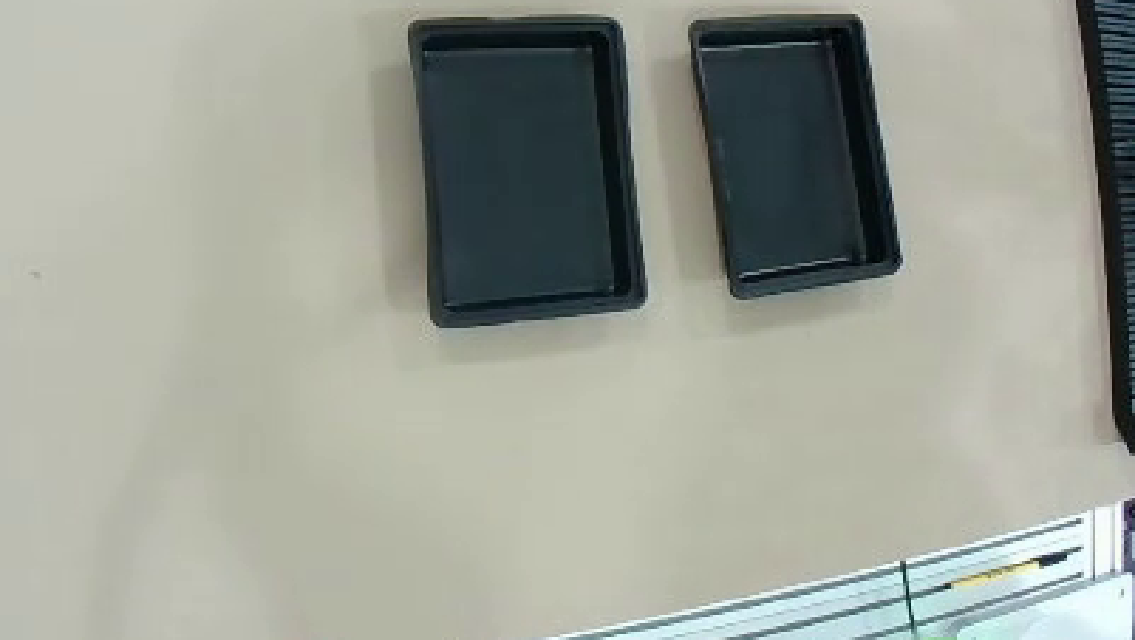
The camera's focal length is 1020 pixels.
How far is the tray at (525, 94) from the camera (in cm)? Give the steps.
Actual size ≈ 19.0 cm
Edges: (516, 22), (539, 318)
Size in pixels = √((539 − 516)² + (318 − 22)²) = 297 px
Depth = focal length × actual size / size in pixels = 1020 × 19.0 / 297 = 65.3 cm
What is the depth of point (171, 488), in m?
0.585
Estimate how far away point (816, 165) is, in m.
0.717
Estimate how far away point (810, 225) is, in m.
0.718
